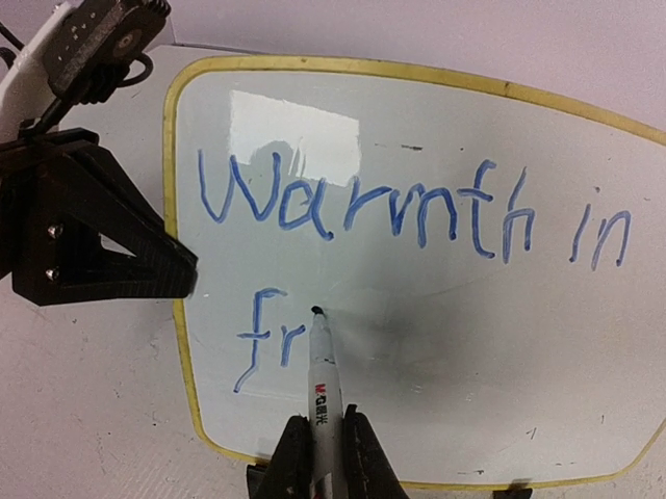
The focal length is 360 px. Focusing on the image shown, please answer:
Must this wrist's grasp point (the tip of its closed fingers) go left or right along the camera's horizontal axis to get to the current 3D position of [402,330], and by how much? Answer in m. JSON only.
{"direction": "right", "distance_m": 0.030}

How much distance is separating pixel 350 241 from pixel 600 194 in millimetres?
102

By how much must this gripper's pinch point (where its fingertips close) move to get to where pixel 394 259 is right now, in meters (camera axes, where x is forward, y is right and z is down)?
(0.039, 0.024, -0.048)

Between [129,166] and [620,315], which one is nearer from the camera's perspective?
[620,315]

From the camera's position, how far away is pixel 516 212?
0.119m

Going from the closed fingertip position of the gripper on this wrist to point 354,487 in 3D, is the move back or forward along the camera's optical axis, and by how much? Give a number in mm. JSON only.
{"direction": "back", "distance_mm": 32}

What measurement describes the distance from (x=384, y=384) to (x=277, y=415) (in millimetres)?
60

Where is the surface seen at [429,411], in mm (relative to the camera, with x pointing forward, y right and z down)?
(157, 50, 77)

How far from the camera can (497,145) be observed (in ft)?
0.368

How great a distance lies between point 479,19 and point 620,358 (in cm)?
46.2

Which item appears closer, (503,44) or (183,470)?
(183,470)

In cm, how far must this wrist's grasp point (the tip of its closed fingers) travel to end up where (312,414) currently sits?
0.8

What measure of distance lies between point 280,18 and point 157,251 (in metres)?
0.592

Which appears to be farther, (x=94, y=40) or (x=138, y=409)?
(x=138, y=409)

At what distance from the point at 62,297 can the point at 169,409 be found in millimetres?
138

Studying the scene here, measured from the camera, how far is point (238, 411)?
176 mm

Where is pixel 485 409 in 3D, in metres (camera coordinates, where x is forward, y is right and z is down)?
(0.152, 0.078, 0.077)

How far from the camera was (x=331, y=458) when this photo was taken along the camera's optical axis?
0.079 meters

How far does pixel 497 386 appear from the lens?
14.6 centimetres

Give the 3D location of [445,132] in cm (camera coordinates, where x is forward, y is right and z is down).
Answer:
(11.4, 4.2, -4.1)

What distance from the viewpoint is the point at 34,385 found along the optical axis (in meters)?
0.228

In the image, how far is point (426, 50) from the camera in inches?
18.62

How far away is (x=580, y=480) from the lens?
0.557 feet

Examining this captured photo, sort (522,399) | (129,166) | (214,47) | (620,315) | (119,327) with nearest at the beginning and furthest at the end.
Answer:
(620,315), (522,399), (119,327), (129,166), (214,47)

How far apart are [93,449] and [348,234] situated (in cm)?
25.1

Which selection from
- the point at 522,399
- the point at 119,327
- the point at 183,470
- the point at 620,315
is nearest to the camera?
the point at 620,315

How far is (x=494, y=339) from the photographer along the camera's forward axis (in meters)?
0.138
